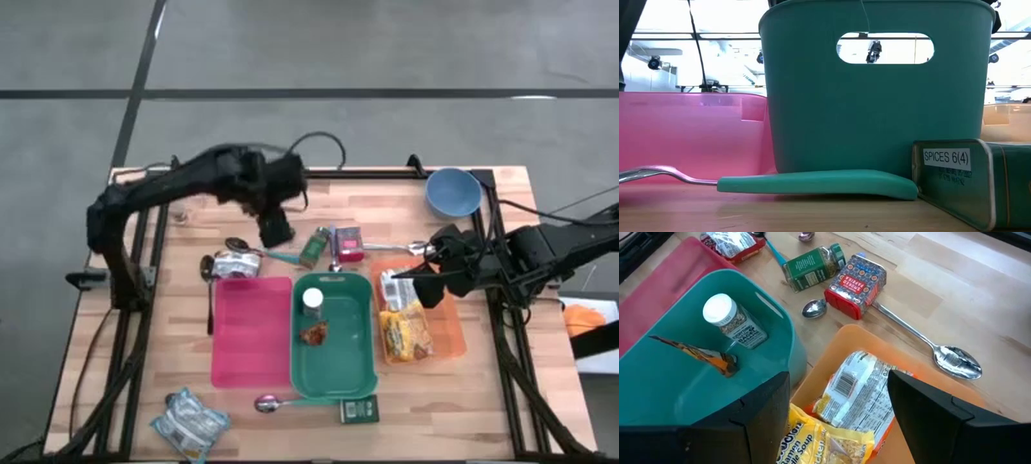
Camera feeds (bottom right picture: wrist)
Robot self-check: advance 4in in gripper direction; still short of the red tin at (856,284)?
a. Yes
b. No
a

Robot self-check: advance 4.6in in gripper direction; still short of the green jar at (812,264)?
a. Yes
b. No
a

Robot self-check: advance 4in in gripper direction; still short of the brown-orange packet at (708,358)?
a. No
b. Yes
b

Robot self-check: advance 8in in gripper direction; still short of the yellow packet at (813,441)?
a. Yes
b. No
b

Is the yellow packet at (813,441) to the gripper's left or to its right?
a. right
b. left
b

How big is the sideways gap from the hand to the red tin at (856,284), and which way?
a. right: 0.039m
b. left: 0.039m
a

